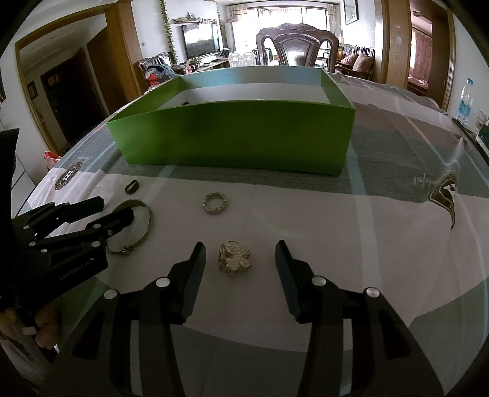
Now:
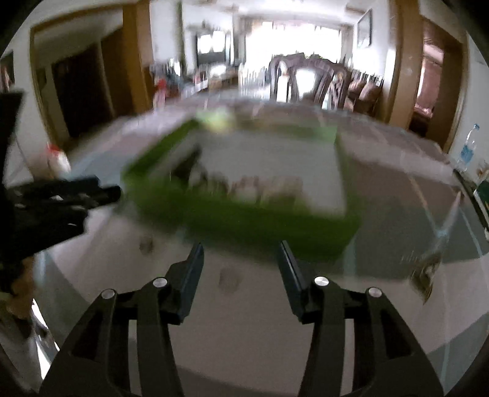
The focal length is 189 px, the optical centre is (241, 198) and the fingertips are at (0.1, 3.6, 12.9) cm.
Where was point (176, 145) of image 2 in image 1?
[164, 102]
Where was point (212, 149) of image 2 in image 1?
[202, 102]
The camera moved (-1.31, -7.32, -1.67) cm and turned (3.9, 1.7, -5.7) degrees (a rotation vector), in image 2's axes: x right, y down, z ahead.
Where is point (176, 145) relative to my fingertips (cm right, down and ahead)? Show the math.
Match in image 1: (164, 102)
Lens distortion: too large to triangulate
Estimated depth ≈ 31.4 cm
Right of the camera ≈ -11.8 cm
Down from the camera ≈ -9.5 cm
Offset = (right, down, depth) - fingertips = (-11.8, -9.5, 31.4) - (0.1, 3.6, 12.9) = (-11.9, -13.1, 18.5) cm
Would the fingertips close on that exact spot? no
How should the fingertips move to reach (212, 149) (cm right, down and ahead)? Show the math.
Match in image 1: (202, 102)
Lens distortion: too large to triangulate
Estimated depth ≈ 33.8 cm
Right of the camera ≈ -5.4 cm
Down from the camera ≈ -9.0 cm
Offset = (right, down, depth) - fingertips = (-5.4, -9.0, 33.8) - (0.1, 3.6, 12.9) = (-5.5, -12.6, 20.9) cm
Would the fingertips close on that exact spot? no
